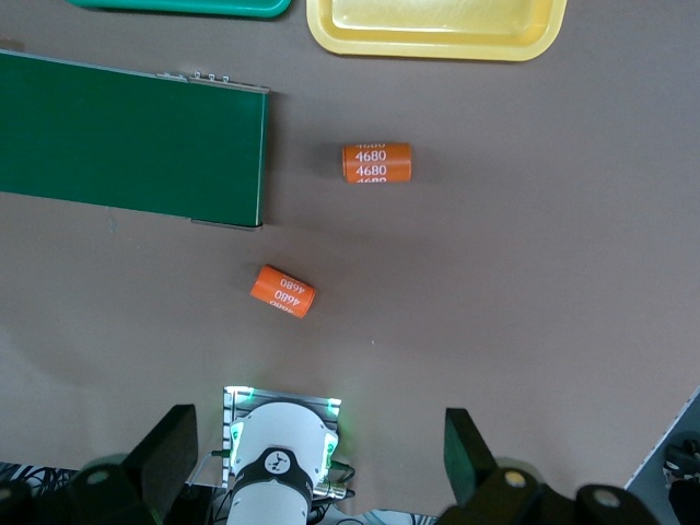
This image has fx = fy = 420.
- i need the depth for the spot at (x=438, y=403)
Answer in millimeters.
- 720 mm
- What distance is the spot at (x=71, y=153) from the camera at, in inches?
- 18.2 in
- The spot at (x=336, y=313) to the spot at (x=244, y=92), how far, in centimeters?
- 33.6 cm
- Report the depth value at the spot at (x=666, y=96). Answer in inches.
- 19.3 in
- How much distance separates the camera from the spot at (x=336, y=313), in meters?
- 0.640 m
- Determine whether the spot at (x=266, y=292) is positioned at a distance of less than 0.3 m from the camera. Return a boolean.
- False
